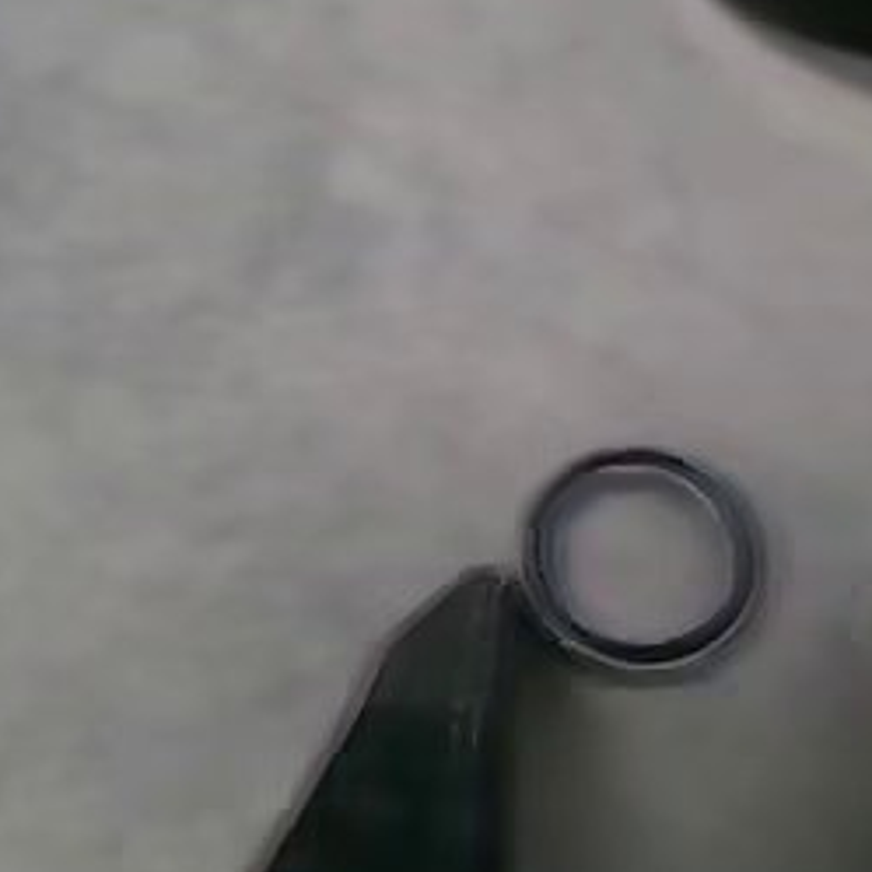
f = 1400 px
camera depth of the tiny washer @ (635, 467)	11 centimetres.
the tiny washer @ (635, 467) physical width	2 centimetres.
